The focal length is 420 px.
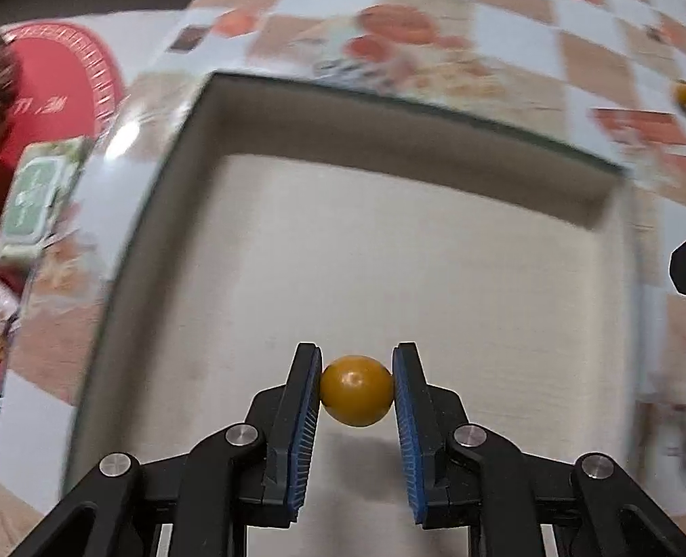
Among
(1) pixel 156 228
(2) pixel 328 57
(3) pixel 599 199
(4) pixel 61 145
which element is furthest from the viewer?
(4) pixel 61 145

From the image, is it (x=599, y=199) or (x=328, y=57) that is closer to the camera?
(x=599, y=199)

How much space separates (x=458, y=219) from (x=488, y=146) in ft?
0.124

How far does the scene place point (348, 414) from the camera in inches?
4.37

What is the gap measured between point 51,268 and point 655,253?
0.327 metres

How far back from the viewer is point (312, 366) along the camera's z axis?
105mm

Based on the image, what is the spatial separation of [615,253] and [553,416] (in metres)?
0.082

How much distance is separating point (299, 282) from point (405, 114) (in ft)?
0.288

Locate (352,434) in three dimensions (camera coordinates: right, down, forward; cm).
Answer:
(0.3, 6.1, 15.7)

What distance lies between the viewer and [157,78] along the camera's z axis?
211mm

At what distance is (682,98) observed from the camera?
8.49 inches

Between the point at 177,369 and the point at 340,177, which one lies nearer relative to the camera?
the point at 177,369

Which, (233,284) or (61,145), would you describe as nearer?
(233,284)

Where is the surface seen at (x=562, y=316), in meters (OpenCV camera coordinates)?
(0.102, 0.019, 0.175)

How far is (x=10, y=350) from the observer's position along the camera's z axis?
16.4 centimetres

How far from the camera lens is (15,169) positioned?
1.336ft

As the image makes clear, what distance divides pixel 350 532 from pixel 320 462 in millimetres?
32

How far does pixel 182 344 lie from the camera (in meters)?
0.166

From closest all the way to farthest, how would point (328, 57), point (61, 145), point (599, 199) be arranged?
point (599, 199) < point (328, 57) < point (61, 145)

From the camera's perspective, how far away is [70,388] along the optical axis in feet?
0.528

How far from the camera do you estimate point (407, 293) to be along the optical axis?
17.6cm

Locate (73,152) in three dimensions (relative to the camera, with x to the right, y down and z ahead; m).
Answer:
(-0.278, -0.124, 0.350)

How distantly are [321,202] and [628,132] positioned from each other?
204mm
